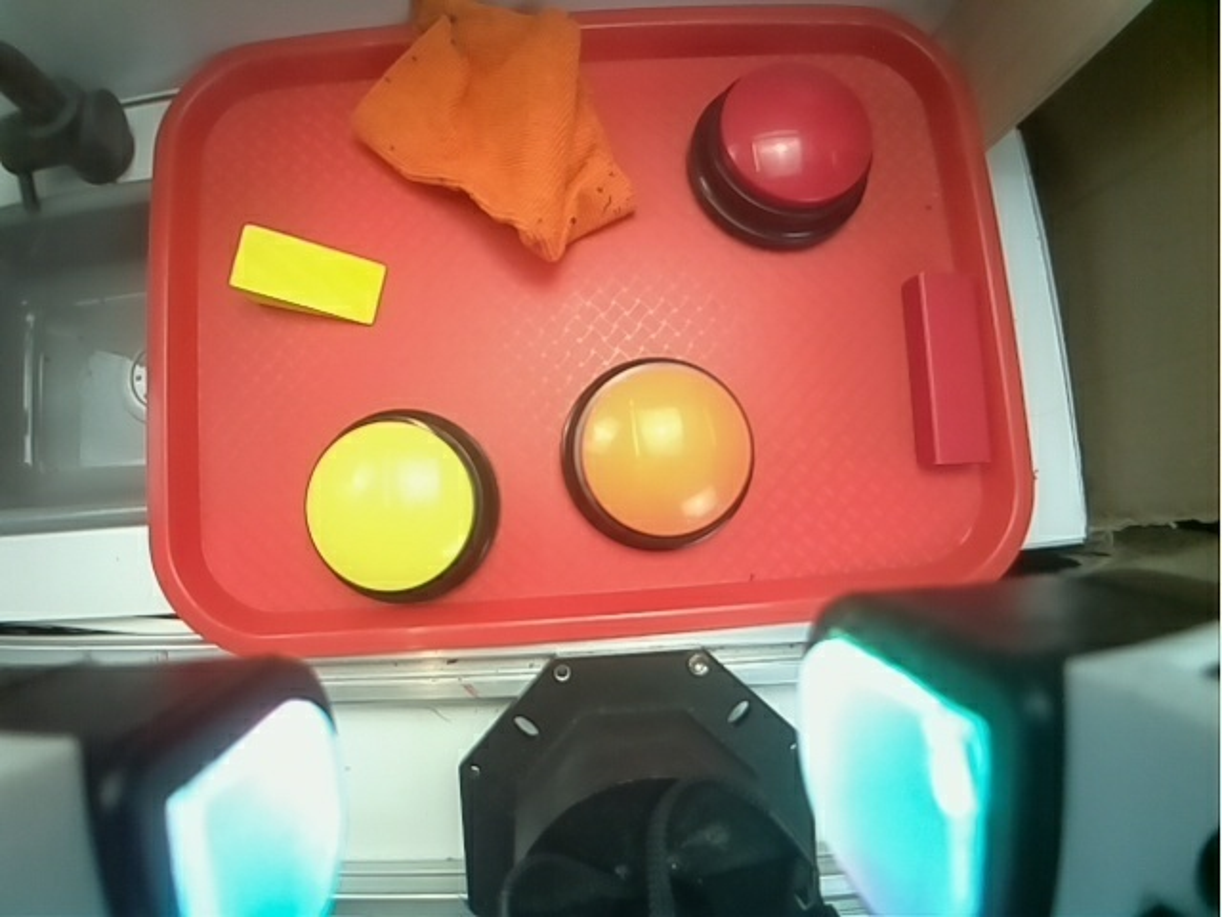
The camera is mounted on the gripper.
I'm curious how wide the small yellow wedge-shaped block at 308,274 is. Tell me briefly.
3.2 cm, roughly.
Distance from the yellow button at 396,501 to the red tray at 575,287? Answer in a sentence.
It's about 13.1 cm.
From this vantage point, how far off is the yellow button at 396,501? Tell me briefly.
Depth: 25.8 cm.
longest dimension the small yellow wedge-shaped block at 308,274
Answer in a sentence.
It's about 6.4 cm long.
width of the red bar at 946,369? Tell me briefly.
Probably around 3.6 cm.
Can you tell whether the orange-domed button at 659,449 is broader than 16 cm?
No
